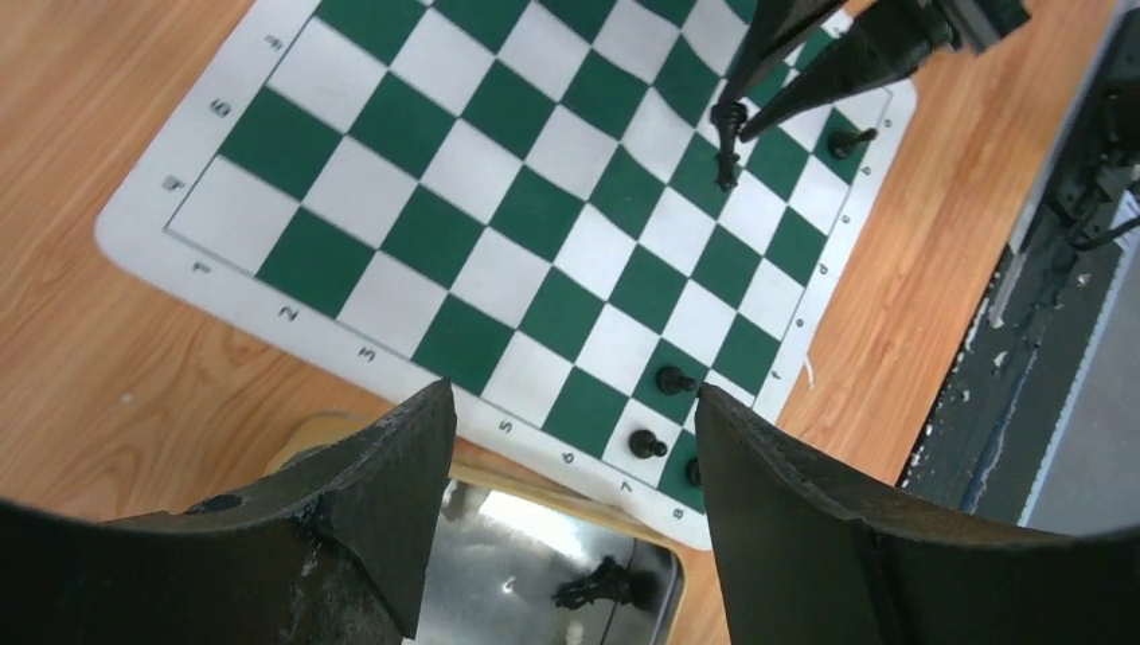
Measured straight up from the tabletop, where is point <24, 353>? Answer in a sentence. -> Measured up from the tabletop, point <24, 353> is at 0 millimeters.
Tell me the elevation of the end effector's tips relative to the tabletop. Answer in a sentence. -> The fingertips are 140 millimeters off the tabletop.
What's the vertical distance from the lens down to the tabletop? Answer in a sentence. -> The camera is 280 millimeters above the tabletop.
